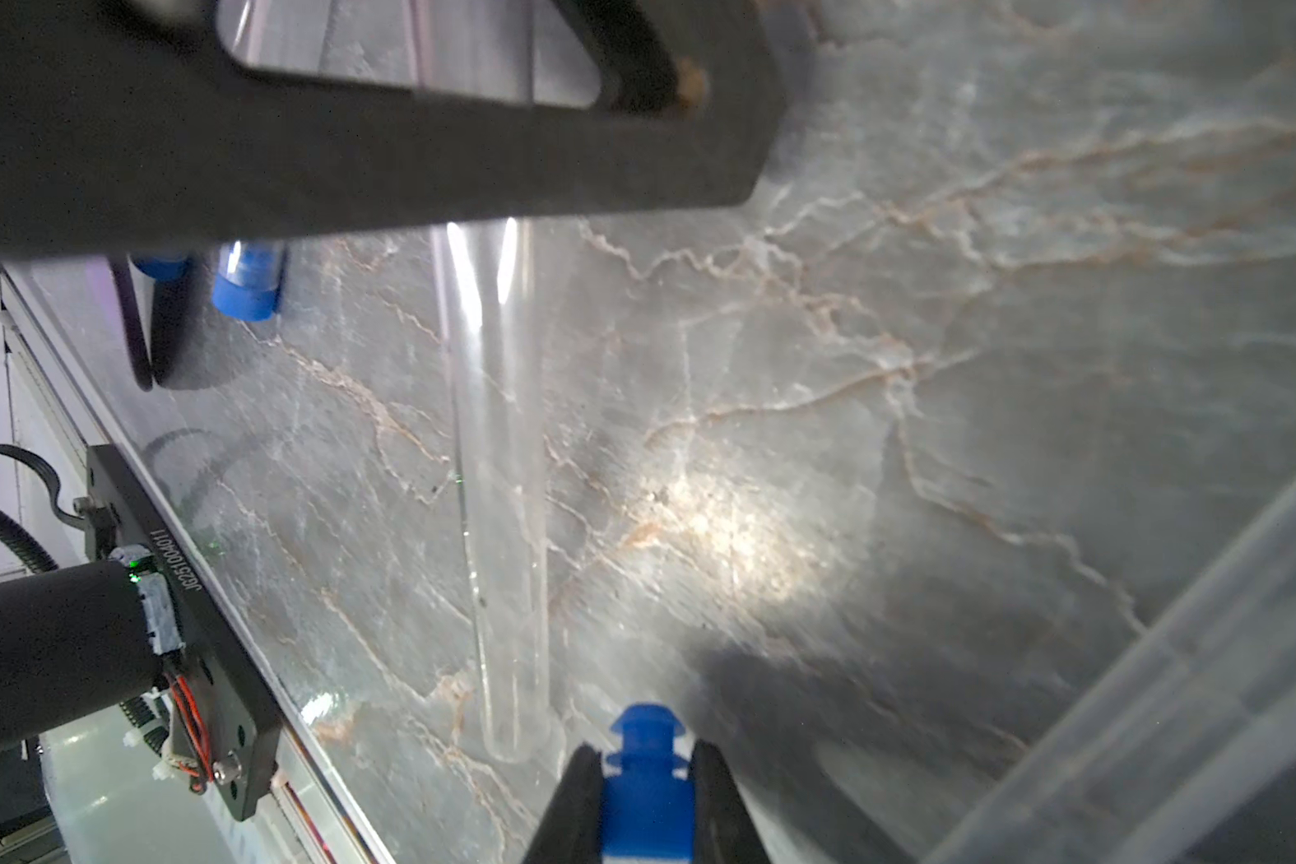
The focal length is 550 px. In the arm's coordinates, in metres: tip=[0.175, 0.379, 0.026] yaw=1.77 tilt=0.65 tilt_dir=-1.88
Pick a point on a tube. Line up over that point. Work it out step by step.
Tube: at (1291, 629)
Going straight down, the gripper lands at: (690, 731)
Gap right in the image ≈ 0.075 m
Gap up in the image ≈ 0.039 m
Image right, in the arm's axes = (cos(yaw), sin(yaw)) = (cos(1.77), sin(1.77)) = (-0.198, 0.980)
Image up, in the arm's axes = (-sin(yaw), cos(yaw)) = (-0.980, -0.198)
Move = gap right · image right + gap up · image up = 0.075 · (-0.198, 0.980) + 0.039 · (-0.980, -0.198) = (-0.053, 0.066) m
New position = tip + move = (0.175, 0.379) + (-0.053, 0.066) = (0.122, 0.445) m
Distance to move = √((-0.053)² + 0.066²) = 0.085 m
Lined up before moving (within 0.02 m)? 0.085 ≥ 0.02, so no
